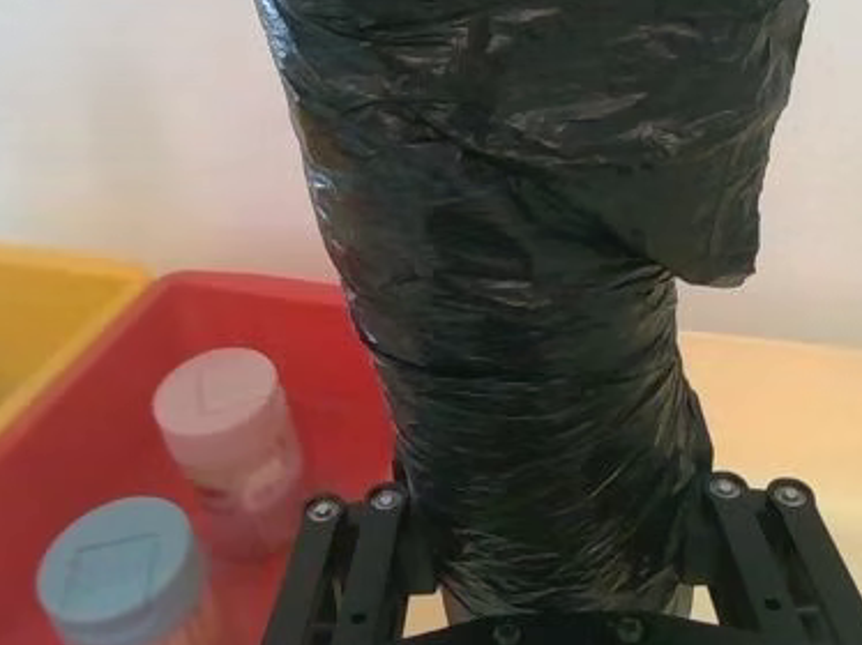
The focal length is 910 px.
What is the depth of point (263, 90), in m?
0.46
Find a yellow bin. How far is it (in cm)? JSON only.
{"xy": [3, 314], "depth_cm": 50.5}
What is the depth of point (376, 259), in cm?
10.9
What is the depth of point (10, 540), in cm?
36.3
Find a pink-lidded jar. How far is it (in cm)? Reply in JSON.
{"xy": [222, 415], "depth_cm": 35.8}
